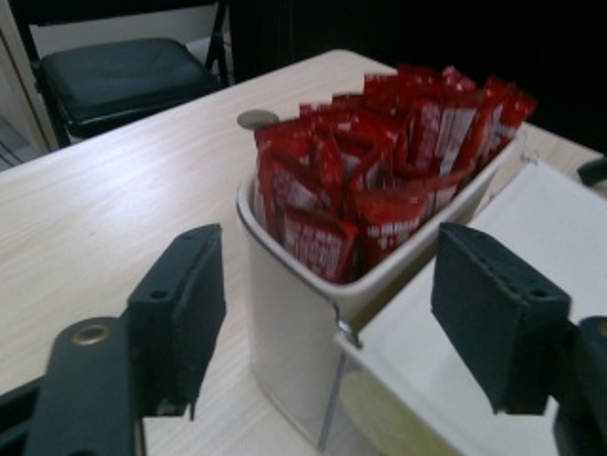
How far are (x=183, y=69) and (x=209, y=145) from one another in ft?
2.482

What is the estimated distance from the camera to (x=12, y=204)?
344 millimetres

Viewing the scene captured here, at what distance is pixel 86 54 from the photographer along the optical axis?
108.5 cm

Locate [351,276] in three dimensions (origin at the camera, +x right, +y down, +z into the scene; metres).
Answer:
(0.019, 0.019, 0.163)

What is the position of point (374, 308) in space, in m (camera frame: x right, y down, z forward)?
(0.027, 0.030, 0.156)

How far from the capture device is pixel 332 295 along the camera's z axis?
0.446 feet

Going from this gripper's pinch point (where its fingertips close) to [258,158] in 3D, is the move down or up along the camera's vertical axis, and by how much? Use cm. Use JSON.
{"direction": "up", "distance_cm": 3.4}

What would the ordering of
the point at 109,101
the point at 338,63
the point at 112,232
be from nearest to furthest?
1. the point at 112,232
2. the point at 338,63
3. the point at 109,101

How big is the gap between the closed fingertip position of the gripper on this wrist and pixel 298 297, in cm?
4.1

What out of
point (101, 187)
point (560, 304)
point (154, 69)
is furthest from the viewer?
point (154, 69)

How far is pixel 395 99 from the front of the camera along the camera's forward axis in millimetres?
200

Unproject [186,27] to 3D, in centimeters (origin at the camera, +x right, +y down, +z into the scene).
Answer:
(-47.6, -81.7, 165.7)

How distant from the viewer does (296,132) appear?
0.172 metres

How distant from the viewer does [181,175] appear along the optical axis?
391 millimetres

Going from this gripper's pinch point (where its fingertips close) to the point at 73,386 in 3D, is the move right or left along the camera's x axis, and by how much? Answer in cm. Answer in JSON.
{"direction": "left", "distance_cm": 3.8}

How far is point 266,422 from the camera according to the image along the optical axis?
236mm

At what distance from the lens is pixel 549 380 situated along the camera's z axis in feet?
0.240

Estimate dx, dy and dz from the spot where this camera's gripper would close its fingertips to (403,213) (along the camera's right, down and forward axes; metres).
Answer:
(0.031, -0.013, 0.041)

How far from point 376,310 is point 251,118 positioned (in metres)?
0.366

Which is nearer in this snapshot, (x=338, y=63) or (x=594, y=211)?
(x=594, y=211)

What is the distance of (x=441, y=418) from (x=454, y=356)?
0.023 meters

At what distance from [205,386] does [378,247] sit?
0.151 meters

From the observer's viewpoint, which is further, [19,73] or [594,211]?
[19,73]

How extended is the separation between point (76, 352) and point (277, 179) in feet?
0.335

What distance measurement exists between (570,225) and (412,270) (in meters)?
0.092

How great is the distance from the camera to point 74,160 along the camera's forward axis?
1.296 feet
